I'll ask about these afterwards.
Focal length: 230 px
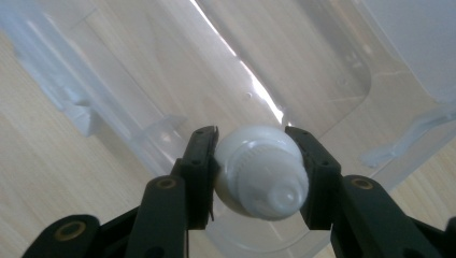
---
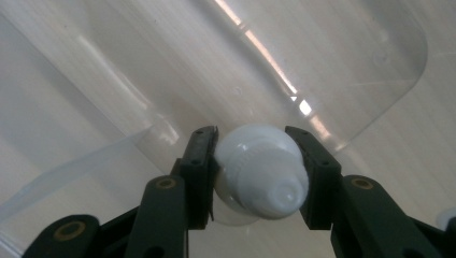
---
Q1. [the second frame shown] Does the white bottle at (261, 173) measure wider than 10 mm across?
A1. yes

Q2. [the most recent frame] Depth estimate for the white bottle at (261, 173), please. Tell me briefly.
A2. The camera is separated from the white bottle at (261, 173) by 71 mm.

